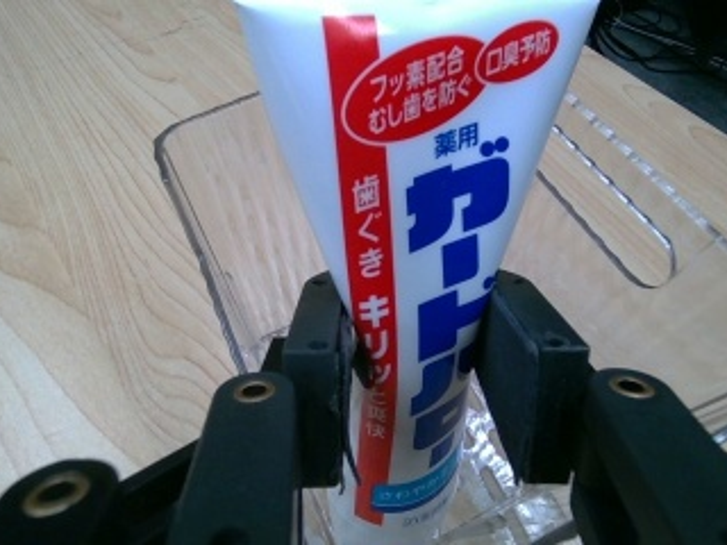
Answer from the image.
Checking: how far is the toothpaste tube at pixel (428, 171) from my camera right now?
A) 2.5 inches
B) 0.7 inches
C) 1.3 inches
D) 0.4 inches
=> A
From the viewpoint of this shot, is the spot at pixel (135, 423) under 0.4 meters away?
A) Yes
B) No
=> A
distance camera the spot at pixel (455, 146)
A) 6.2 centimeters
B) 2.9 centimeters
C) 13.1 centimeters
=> A
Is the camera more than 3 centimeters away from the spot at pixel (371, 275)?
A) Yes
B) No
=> A
